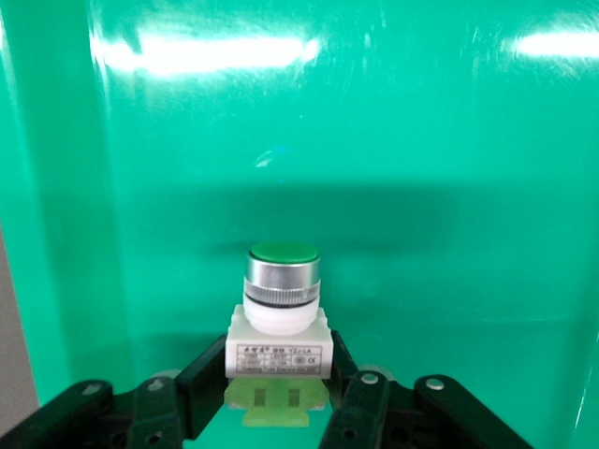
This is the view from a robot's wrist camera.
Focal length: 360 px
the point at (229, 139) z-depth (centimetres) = 14.4
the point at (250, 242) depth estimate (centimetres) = 15.5
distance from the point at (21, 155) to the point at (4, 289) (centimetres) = 7.6
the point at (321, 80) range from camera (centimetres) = 14.0
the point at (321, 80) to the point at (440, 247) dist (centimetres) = 8.6
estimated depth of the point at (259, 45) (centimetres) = 13.6
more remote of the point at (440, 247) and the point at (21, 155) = point at (440, 247)
